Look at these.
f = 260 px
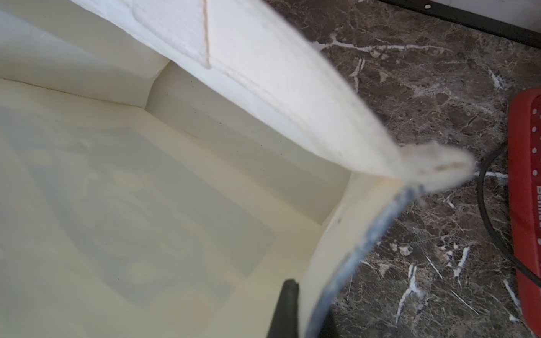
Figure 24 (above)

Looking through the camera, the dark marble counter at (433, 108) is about 329 millimetres away.
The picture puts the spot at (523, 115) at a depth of 279 millimetres.
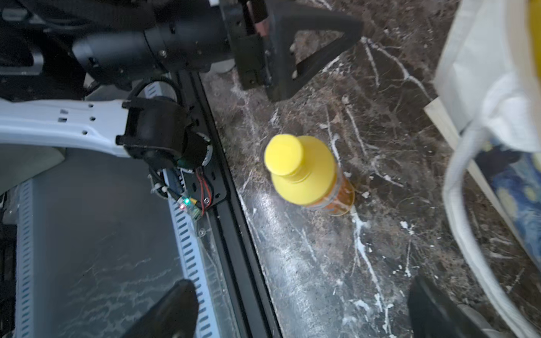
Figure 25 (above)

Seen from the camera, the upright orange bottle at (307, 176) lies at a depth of 189 millimetres.
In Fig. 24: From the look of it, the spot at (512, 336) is 296 millimetres from the camera.
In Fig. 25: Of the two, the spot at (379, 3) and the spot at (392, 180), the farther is the spot at (379, 3).
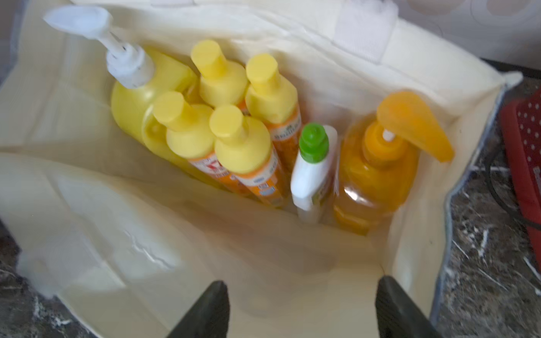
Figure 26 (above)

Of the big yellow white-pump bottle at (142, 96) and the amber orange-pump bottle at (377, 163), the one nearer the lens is the amber orange-pump bottle.
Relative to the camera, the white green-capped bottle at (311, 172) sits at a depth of 265 millimetres.
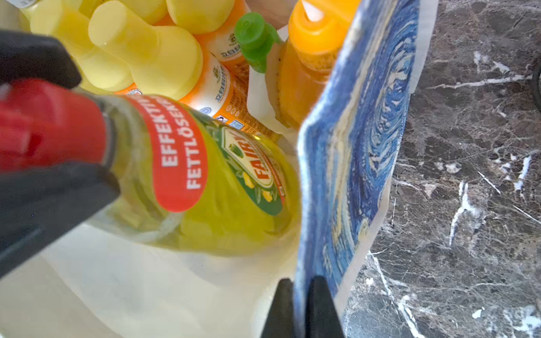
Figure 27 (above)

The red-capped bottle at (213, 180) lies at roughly 104 millimetres from the camera.
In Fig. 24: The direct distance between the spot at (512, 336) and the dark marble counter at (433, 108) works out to 280 millimetres.
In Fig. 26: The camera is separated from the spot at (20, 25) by 206 millimetres.
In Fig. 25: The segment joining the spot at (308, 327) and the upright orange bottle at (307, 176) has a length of 268 millimetres.
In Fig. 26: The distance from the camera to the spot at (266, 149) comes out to 242 millimetres.
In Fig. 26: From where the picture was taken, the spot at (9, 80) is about 208 millimetres away.
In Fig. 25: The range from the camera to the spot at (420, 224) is 334 millimetres.
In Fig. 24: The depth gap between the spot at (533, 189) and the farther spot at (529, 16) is 46 millimetres.
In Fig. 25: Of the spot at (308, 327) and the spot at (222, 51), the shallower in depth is the spot at (222, 51).
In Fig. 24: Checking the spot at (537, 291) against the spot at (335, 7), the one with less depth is the spot at (537, 291).
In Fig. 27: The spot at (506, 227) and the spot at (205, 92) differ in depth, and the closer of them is the spot at (205, 92).
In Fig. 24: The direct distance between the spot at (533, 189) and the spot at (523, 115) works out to 86 millimetres.
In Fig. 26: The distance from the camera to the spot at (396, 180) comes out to 213 millimetres.
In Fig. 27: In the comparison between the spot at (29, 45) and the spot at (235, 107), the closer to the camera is the spot at (29, 45).
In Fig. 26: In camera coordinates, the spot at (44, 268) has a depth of 191 millimetres.
